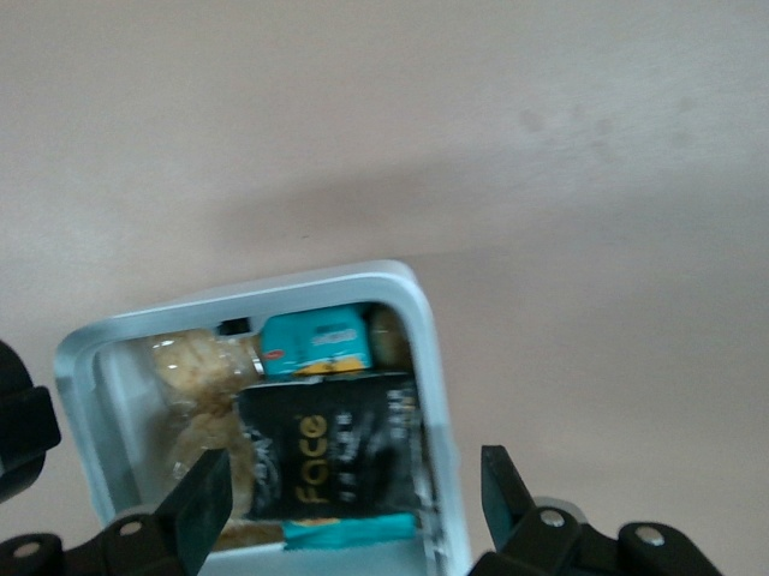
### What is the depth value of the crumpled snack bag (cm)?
Approximately 22.2 cm.

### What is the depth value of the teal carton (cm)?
Approximately 20.9 cm.

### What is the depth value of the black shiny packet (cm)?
Approximately 18.9 cm.

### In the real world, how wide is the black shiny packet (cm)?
Approximately 7.0 cm.

